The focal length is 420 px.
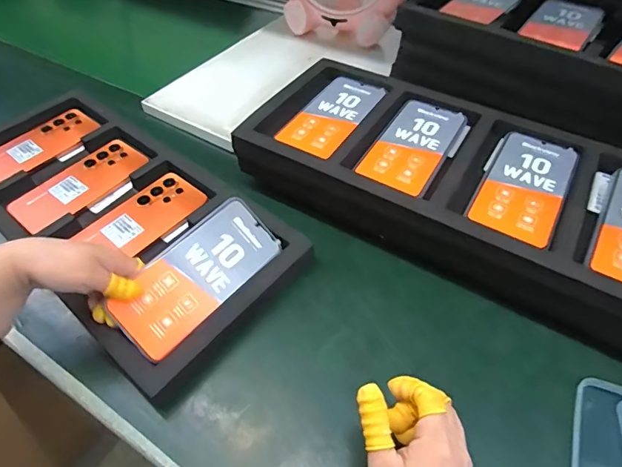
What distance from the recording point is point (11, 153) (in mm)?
556

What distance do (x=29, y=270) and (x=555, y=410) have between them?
463mm

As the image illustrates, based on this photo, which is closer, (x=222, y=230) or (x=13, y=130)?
(x=222, y=230)

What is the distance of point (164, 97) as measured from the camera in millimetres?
659

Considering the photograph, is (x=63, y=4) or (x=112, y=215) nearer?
(x=112, y=215)

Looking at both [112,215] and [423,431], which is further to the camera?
[112,215]

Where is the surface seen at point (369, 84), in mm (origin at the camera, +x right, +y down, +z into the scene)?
(78, -205, 585)

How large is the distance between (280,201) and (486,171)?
0.24 meters

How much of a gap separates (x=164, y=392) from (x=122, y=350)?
6.6 cm

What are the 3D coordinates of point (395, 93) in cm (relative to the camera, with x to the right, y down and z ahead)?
(10.9, -18.5, 56.3)

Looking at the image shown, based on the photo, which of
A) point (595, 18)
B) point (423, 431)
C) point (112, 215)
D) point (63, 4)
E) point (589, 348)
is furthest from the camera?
point (63, 4)

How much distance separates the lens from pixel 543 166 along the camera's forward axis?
1.579 ft

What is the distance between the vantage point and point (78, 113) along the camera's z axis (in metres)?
0.61

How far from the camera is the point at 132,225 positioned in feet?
1.59

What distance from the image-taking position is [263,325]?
0.42 meters

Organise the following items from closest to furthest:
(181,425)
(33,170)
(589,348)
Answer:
1. (181,425)
2. (589,348)
3. (33,170)

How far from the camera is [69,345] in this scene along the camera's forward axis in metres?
0.43

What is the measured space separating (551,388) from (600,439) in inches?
1.93

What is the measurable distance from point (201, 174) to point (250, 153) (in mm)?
85

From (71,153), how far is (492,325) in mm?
571

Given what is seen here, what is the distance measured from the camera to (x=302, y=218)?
515 mm

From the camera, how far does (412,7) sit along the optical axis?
583 millimetres

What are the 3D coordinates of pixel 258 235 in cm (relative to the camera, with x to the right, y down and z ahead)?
(-5.7, 0.2, 44.4)
